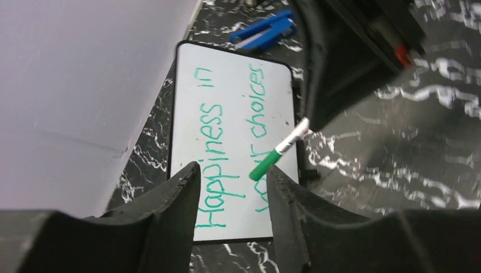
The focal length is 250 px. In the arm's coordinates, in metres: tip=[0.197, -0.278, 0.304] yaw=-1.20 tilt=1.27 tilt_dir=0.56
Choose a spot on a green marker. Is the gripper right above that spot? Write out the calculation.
Green marker: pixel (301, 130)
Where the gripper would land: (332, 202)
Gap right in the picture ≈ 0.018 m (measured in the arm's xy plane; from this camera angle, the point appears left of the landing spot)
Gap up in the picture ≈ 0.050 m
Picture right, in the arm's axes = (cos(yaw), sin(yaw)) = (cos(-1.20), sin(-1.20)) = (0.362, -0.932)
Picture up, in the arm's axes = (-sin(yaw), cos(yaw)) = (0.932, 0.362)
Move = gap right × picture right + gap up × picture up = 0.018 × (0.362, -0.932) + 0.050 × (0.932, 0.362) = (0.053, 0.001) m
Goal = tip + move = (0.197, -0.278) + (0.053, 0.001) = (0.250, -0.277) m
Length of the move = √(0.053² + 0.001²) = 0.053 m
Lined up (within 0.02 m)? 0.053 ≥ 0.02, so no
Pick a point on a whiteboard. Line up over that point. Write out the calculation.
Whiteboard: pixel (234, 104)
Where the gripper would land: (332, 202)
Gap right in the picture ≈ -0.104 m
Gap up in the picture ≈ 0.143 m
Picture right, in the arm's axes = (cos(yaw), sin(yaw)) = (cos(-1.20), sin(-1.20)) = (0.362, -0.932)
Picture up, in the arm's axes = (-sin(yaw), cos(yaw)) = (0.932, 0.362)
Move = gap right × picture right + gap up × picture up = -0.104 × (0.362, -0.932) + 0.143 × (0.932, 0.362) = (0.096, 0.149) m
Goal = tip + move = (0.197, -0.278) + (0.096, 0.149) = (0.293, -0.129) m
Length of the move = √(0.096² + 0.149²) = 0.177 m
Lined up before the move (within 0.02 m)? 0.177 ≥ 0.02, so no
